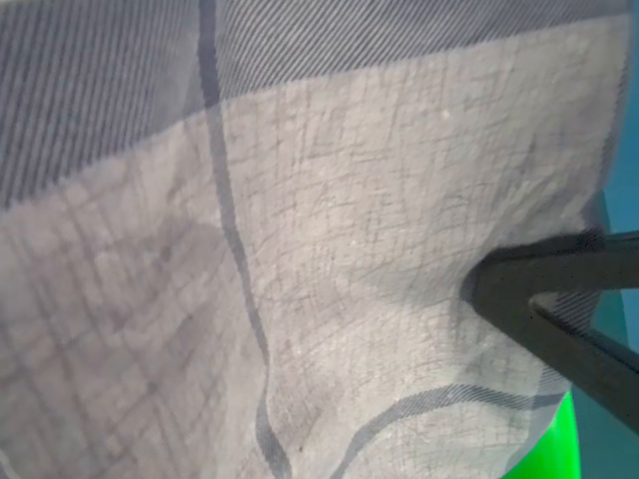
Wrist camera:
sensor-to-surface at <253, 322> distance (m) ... 0.111
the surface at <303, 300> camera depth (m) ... 0.124
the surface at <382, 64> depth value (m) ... 0.113
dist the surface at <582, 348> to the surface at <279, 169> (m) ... 0.100
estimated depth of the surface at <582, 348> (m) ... 0.159
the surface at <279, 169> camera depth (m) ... 0.105
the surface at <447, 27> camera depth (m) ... 0.122
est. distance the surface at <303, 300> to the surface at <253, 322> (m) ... 0.017
